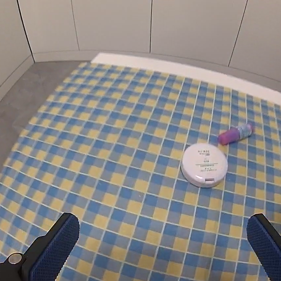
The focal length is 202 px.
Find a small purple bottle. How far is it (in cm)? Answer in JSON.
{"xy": [236, 133], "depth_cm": 26.5}
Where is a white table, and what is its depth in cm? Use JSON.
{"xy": [111, 58], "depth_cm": 38.0}
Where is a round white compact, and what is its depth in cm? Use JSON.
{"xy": [204, 165], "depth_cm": 23.4}
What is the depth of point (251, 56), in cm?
97.3
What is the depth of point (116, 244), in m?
0.194
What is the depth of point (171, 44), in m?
1.020
